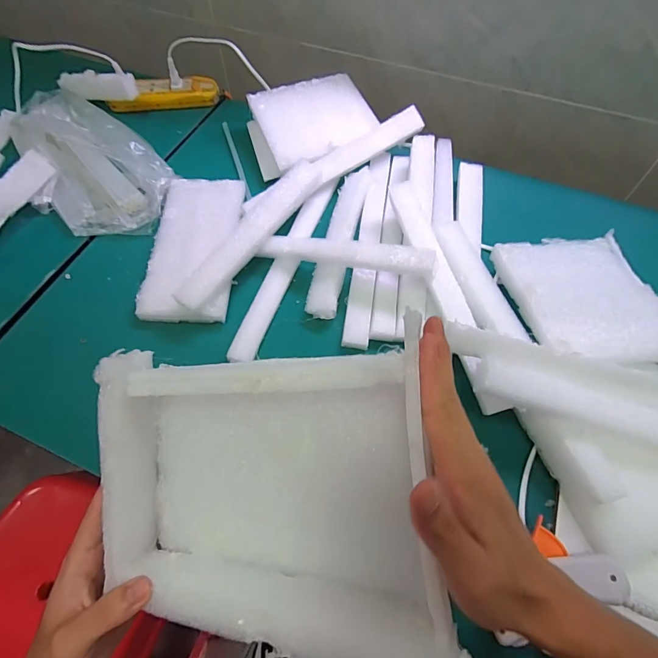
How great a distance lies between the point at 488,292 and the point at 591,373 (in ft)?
0.41

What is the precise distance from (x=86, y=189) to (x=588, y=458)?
2.279ft

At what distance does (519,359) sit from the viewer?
35.4 cm

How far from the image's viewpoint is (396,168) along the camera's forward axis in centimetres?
58.9

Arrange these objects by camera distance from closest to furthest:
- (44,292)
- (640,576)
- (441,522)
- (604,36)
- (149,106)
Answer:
(441,522) < (640,576) < (44,292) < (604,36) < (149,106)

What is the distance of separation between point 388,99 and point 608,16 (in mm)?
342

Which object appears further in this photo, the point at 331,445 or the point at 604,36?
the point at 604,36

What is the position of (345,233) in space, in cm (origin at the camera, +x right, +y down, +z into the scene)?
(2.1, -12.3, 51.0)

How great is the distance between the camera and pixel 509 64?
62.4 centimetres

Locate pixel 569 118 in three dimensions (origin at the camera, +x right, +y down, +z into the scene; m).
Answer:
(0.391, -0.342, 0.643)

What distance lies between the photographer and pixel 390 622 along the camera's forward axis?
21.6cm

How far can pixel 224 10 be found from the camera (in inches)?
28.67

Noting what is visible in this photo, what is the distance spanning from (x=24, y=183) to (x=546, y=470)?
2.373 ft

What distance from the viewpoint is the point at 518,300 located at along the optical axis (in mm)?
436

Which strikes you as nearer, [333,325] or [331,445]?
[331,445]

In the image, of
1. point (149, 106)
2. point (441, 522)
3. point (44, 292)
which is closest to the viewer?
point (441, 522)

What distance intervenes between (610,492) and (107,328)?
1.792 feet

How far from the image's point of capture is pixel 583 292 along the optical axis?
43.3cm

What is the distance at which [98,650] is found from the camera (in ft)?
0.88

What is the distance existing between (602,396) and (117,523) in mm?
404

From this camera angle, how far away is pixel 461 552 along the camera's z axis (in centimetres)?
18.6

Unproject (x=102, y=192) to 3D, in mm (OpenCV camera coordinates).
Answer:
(-318, -192, 555)

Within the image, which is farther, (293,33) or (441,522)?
(293,33)
